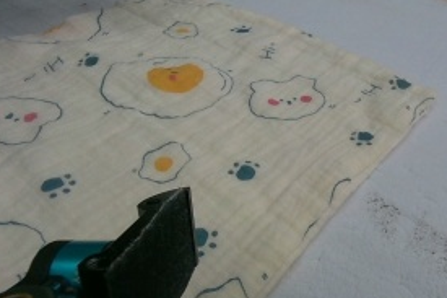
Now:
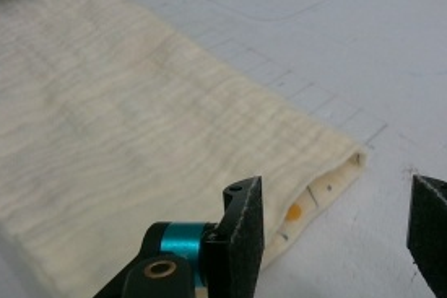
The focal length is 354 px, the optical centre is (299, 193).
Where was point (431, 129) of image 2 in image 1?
[396, 152]
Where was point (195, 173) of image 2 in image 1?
hidden
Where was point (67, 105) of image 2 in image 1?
[15, 158]
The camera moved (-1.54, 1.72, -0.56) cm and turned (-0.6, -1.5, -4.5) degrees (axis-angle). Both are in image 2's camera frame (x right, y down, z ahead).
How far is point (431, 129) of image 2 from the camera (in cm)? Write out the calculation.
Same point in image 1: (396, 152)
Lens distortion: small
With the camera's turn undone = (396, 152) rotated by (0.6, 1.5, 4.5) degrees = (409, 156)
Parallax in y = 156 − 129 = 27 px
Pixels from centre = 156 − 193 = -37 px
Depth = (focal length × move down − pixels from centre × move ahead) ÷ parallax = (354 × 1.72 − (-37) × (-0.56)) ÷ 27 = (608.88 − 20.72) ÷ 27 = 588.16 ÷ 27 = 21.8 cm
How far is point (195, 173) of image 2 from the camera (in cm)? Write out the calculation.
Same point in image 1: hidden, so can't triangulate
Estimated depth ≈ 17.6 cm
